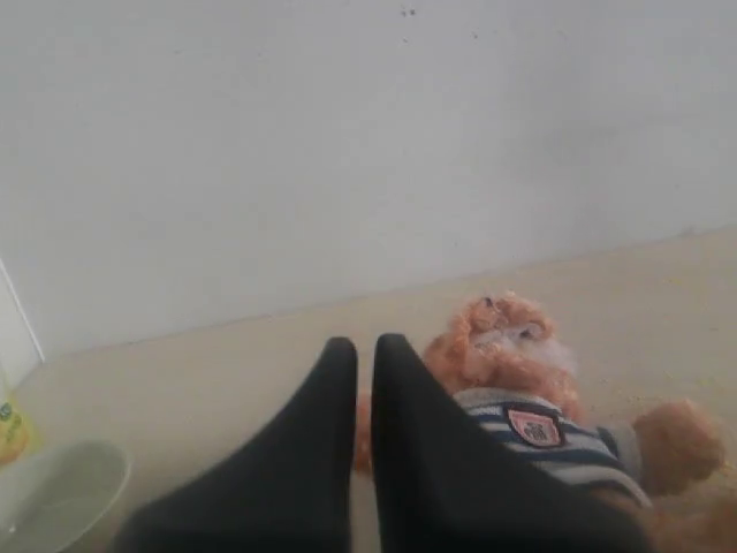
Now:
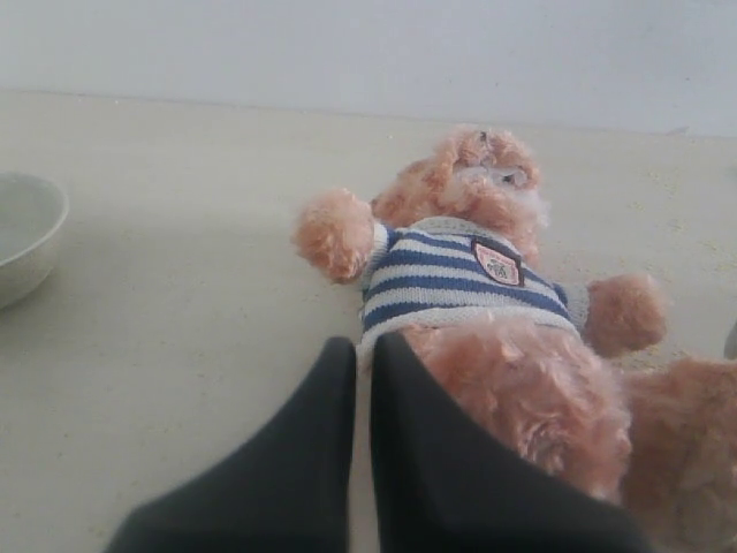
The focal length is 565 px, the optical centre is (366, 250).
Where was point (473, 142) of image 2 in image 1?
[481, 310]
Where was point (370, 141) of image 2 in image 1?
[395, 317]
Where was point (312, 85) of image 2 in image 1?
[332, 281]
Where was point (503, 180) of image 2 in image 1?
[520, 336]
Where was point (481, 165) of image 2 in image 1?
[495, 328]
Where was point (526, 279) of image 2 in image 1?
[567, 434]
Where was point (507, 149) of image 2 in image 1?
[514, 308]
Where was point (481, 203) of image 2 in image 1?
[502, 370]
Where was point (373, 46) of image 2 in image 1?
[377, 234]
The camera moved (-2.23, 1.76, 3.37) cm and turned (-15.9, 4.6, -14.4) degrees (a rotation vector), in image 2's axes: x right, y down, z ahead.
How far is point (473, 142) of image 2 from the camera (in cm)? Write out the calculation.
Match in image 1: (481, 310)
Lens distortion: small
Corrected for the turn = (481, 310) rotated by (15.9, -4.6, 14.4) degrees = (436, 175)
Shift in x = 436 - 473 = -37 px
Pixels from centre = 436 - 366 = 70 px
Depth = (focal length * move right - pixels from centre * move ahead) / shift = (565 * (-2.23) - 70 * 3.37) / (-37) = (-1259.95 - 235.9) / (-37) = -1495.85 / (-37) = 40.4 cm
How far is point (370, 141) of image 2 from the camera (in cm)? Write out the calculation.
Match in image 1: (395, 317)
Lens distortion: small
Corrected for the turn = (395, 317) rotated by (15.9, -4.6, 14.4) degrees = (352, 160)
Shift in y = 160 - 141 = 19 px
Pixels from centre = 160 - 250 = -90 px
Depth = (focal length * move down - pixels from centre * move ahead) / shift = (565 * 1.76 - (-90) * 3.37) / 19 = (994.4 - (-303.3)) / 19 = 1297.7 / 19 = 68.3 cm
